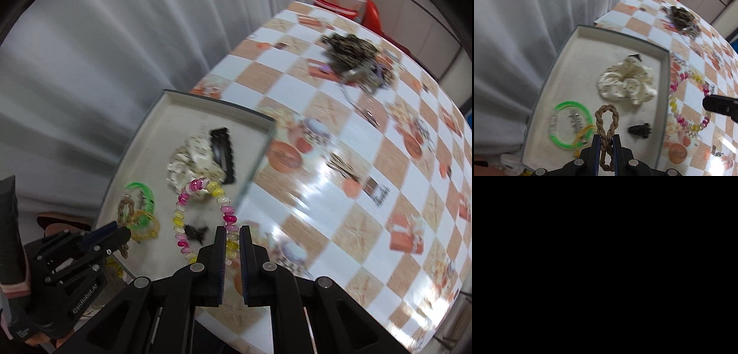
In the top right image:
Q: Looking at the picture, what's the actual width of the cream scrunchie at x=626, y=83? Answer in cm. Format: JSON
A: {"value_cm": 9.0}
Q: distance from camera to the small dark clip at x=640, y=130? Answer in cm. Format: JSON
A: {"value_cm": 19.7}
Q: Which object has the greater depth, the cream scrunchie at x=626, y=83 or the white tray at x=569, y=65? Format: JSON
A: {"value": "white tray"}
